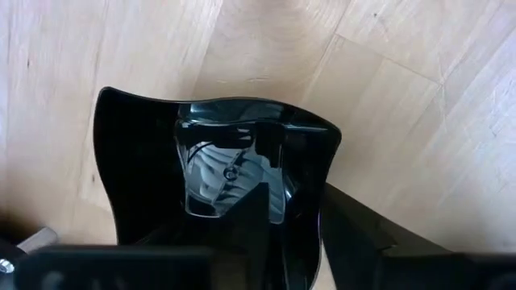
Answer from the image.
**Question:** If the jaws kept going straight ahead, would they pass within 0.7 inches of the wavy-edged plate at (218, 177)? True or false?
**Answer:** false

